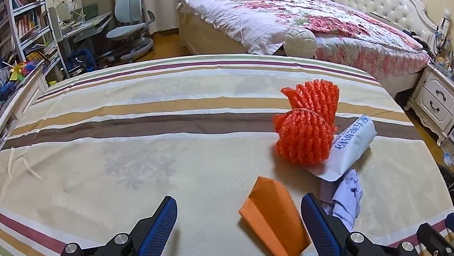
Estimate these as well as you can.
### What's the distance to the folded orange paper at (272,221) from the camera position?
11.5 centimetres

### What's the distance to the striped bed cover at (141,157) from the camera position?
16.3 centimetres

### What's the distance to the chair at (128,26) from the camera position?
156.6 centimetres

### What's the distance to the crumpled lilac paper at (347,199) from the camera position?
11.6 centimetres

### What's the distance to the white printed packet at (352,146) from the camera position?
14.3 centimetres

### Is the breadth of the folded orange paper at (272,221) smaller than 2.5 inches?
yes

